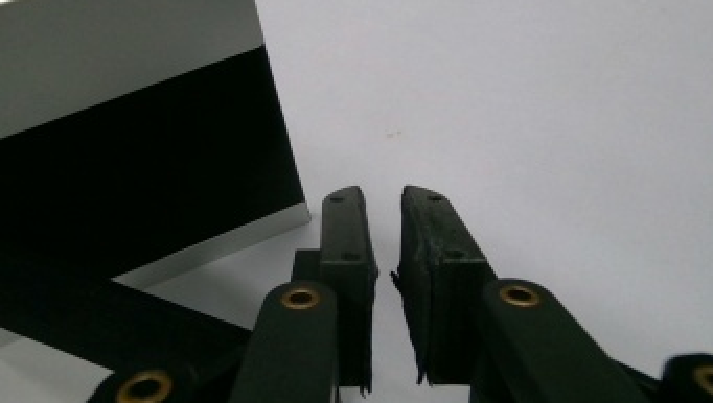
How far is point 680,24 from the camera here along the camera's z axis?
27.9 centimetres

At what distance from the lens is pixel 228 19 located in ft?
0.380

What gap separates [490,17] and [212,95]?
0.224 meters

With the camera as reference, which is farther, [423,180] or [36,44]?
[423,180]

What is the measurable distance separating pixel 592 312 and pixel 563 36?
17.5 centimetres

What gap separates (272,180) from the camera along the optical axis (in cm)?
17.8

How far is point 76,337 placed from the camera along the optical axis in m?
0.132

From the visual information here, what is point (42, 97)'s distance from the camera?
0.359 ft

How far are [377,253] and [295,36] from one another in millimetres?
167

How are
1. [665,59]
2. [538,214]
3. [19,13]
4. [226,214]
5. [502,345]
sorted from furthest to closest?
[665,59], [538,214], [226,214], [19,13], [502,345]

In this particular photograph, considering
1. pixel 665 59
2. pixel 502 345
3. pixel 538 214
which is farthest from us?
pixel 665 59

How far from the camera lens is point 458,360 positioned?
0.081 m

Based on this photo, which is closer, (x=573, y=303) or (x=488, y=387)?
(x=488, y=387)

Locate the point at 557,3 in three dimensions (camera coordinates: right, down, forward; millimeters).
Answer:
(131, -130, 297)

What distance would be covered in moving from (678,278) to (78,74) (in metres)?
0.231

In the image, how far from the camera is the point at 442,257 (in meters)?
0.078

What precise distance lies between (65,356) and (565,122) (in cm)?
26.7

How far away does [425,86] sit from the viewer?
265 millimetres

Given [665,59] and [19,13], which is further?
[665,59]

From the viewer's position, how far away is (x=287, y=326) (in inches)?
2.51

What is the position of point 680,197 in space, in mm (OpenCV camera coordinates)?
(152, -2, 216)

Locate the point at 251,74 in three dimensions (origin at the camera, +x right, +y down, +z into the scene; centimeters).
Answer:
(-3.1, -3.8, 13.2)

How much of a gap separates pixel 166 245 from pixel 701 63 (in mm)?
300
